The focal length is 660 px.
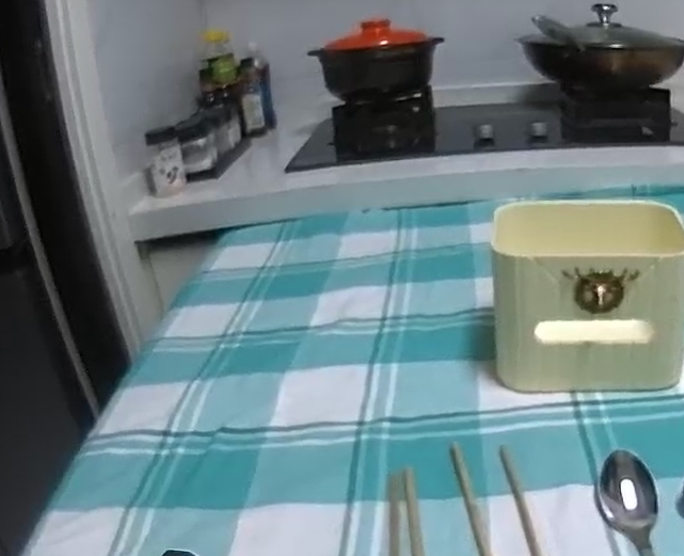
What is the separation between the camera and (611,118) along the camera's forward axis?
3.620ft

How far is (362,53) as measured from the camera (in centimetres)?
112.3

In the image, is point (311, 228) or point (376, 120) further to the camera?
point (376, 120)

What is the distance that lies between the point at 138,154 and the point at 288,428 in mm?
713

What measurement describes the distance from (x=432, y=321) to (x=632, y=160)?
484 millimetres

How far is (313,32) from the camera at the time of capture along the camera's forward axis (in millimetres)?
1442

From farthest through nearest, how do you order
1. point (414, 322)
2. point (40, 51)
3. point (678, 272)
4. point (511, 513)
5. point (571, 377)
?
1. point (40, 51)
2. point (414, 322)
3. point (571, 377)
4. point (678, 272)
5. point (511, 513)

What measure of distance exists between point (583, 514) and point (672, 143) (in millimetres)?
796

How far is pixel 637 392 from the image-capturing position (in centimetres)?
49.8

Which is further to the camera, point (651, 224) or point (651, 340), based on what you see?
point (651, 224)

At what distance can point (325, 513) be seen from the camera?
17.24 inches

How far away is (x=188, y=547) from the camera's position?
0.43 meters

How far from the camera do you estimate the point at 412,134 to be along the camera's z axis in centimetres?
115.6

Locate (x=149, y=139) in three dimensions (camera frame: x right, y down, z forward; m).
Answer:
(-0.319, -0.229, 1.036)

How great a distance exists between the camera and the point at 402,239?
0.88 meters

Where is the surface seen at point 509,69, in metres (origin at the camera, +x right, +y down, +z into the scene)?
(0.361, -0.483, 1.424)

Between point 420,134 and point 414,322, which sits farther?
point 420,134

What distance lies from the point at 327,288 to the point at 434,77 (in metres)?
0.85

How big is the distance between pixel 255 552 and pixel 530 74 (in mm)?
1290

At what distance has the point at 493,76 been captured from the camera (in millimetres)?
1436

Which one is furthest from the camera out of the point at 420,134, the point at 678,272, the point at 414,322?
the point at 420,134

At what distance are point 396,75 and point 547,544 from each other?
94.3 cm

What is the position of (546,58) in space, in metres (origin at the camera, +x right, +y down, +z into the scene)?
(0.345, -0.400, 1.091)
